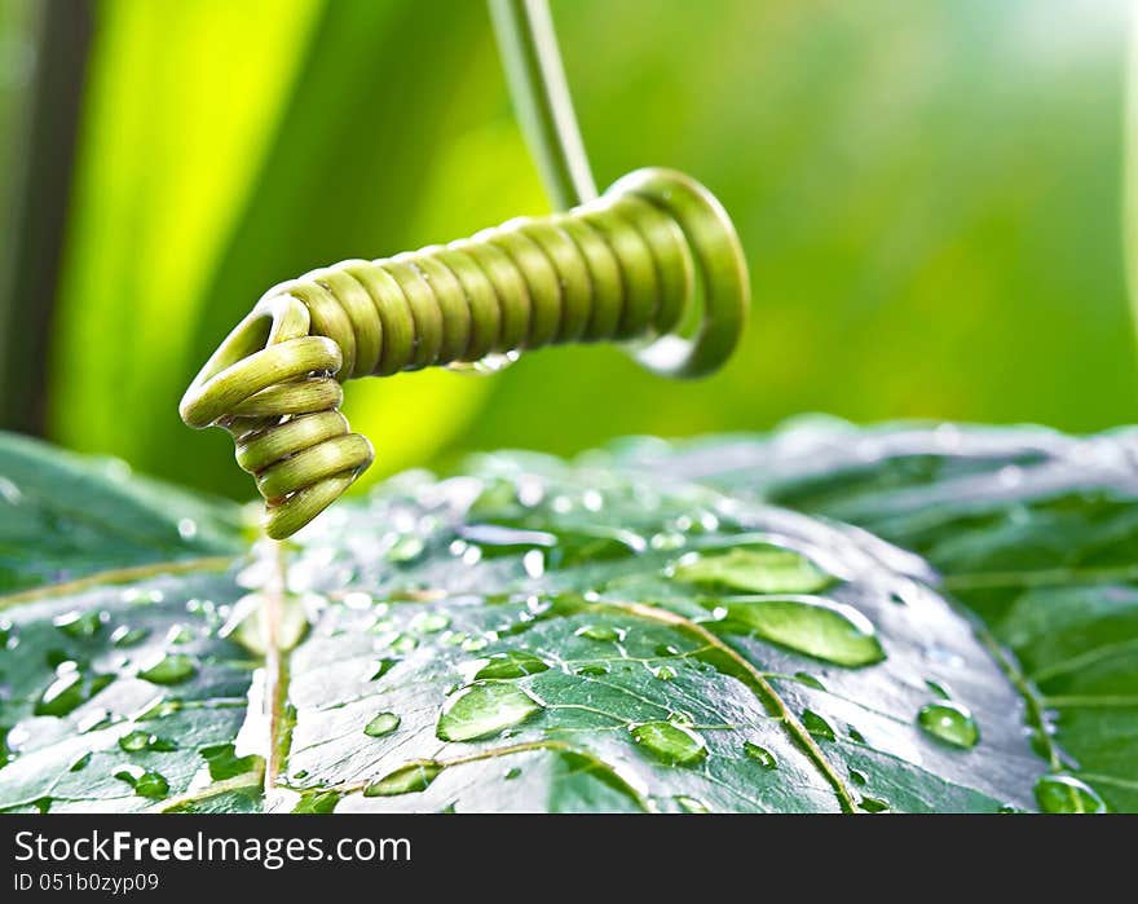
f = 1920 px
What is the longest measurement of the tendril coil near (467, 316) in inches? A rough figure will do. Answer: 1
